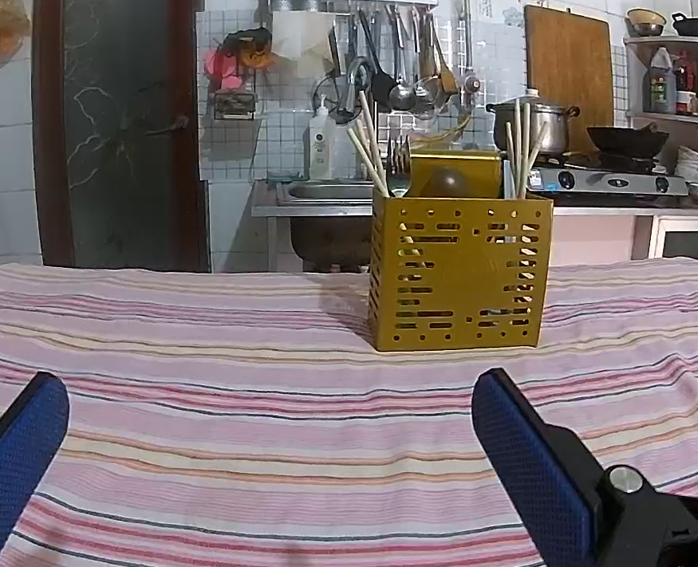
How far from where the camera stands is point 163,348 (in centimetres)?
38.1

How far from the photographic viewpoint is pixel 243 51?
1412 millimetres

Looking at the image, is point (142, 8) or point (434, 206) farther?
point (142, 8)

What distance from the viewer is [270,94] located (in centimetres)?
154.1

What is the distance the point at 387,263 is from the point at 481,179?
14.1cm

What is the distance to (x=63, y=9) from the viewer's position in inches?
52.59

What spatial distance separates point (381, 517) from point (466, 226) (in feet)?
0.79

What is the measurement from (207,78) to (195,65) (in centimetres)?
6.3

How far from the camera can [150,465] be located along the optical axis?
0.800ft

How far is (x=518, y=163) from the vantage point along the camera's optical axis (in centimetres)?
45.0

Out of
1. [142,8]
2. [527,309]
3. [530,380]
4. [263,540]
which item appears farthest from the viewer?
[142,8]

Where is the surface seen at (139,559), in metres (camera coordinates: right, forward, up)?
(-0.086, 0.179, -0.125)

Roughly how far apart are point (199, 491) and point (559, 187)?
1.29m

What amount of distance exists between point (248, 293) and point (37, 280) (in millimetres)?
254

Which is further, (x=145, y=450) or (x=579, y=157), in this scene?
(x=579, y=157)

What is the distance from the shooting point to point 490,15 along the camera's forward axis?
5.200 feet

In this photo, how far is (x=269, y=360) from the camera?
377 mm

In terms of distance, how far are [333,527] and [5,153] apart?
183.9cm

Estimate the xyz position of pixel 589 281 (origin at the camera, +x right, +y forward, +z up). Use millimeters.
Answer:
(297, 554, -4)

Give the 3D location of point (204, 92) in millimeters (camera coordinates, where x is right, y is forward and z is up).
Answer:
(-473, 1512, 639)

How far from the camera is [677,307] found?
1.577 feet

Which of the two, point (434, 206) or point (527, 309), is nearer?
point (434, 206)

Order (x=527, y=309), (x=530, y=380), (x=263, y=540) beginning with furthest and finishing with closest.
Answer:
(x=527, y=309)
(x=530, y=380)
(x=263, y=540)
